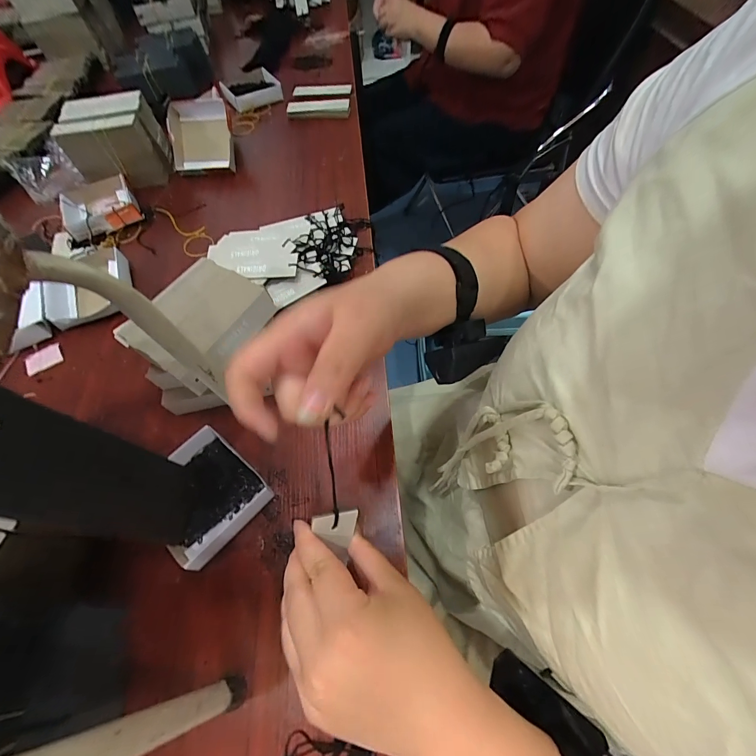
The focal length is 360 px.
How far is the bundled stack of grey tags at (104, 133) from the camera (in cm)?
63.4
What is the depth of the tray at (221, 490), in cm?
37.1
